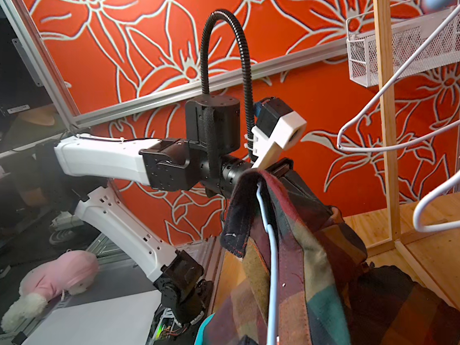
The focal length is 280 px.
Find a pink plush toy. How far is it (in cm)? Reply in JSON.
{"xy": [69, 273], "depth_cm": 78.3}
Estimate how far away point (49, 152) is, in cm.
46.2
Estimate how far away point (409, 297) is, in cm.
34.9
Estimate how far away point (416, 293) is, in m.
0.36
